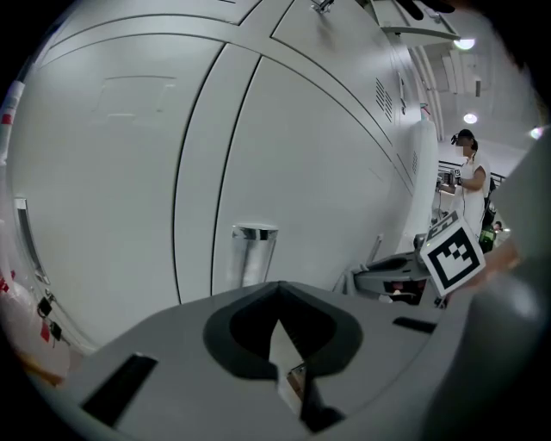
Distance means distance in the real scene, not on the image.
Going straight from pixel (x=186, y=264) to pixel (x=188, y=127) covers one hundred millimetres.
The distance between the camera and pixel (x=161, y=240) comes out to seventy-five millimetres.
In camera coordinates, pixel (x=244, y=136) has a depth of eighty-one millimetres.
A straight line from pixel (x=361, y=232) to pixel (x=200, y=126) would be two hundred forty-two millimetres long.
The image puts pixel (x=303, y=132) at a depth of ninety-nine millimetres.
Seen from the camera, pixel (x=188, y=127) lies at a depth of sixty-four millimetres.
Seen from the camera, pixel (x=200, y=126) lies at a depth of sixty-seven millimetres.
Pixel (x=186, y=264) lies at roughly eighty-eight millimetres from the camera.
